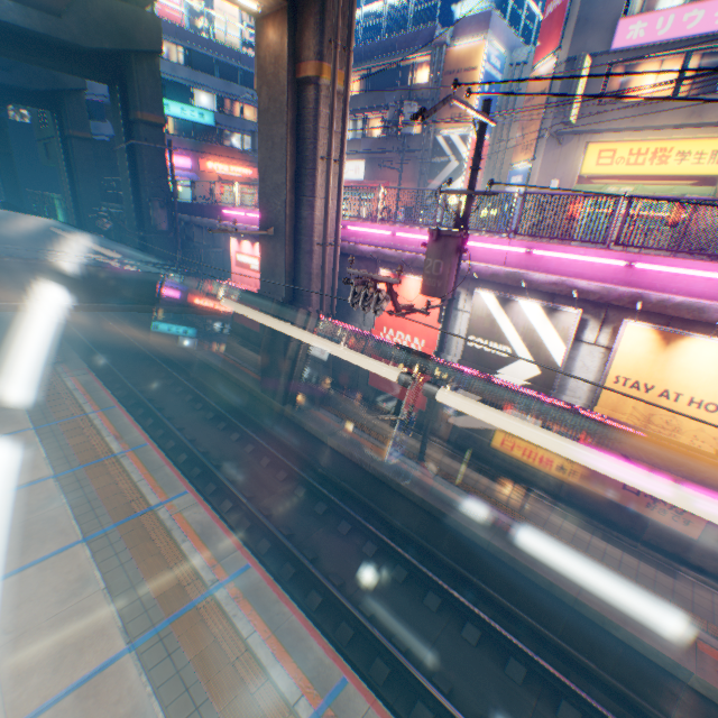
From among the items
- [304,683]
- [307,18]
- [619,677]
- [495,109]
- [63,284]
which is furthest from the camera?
[495,109]

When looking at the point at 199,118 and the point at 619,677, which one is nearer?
the point at 619,677

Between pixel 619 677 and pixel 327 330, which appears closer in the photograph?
pixel 327 330

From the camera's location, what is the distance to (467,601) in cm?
845

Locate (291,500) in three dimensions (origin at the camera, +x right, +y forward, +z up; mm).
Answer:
(-2151, 11375, -4497)

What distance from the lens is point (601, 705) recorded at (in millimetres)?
7133

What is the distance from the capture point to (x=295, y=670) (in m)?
6.18

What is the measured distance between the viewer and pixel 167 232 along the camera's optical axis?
21219 millimetres

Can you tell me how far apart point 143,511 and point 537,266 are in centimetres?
1208

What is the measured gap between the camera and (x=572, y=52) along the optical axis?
1645 cm

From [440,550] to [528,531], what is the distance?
2.40m

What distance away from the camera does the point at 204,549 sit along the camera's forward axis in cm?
817

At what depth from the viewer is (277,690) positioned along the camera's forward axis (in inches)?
232

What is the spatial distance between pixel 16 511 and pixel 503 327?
1302 centimetres

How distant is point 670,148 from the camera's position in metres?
15.1

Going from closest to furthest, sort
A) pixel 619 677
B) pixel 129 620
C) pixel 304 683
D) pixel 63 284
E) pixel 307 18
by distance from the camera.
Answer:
pixel 63 284 < pixel 304 683 < pixel 129 620 < pixel 619 677 < pixel 307 18

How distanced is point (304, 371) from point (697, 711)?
12511 millimetres

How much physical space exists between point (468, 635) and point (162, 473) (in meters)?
8.87

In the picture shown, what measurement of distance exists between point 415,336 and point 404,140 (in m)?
17.5

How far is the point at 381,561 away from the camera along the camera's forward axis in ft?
31.7

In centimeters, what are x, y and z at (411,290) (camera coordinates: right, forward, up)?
(167, 1152, 221)

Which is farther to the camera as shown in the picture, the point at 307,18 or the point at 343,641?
the point at 307,18

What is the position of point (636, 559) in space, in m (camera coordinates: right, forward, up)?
(6.93, 8.96, -5.00)
